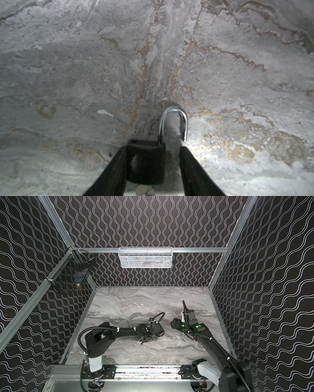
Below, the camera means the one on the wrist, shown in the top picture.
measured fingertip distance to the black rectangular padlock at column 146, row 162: 0.4 inches
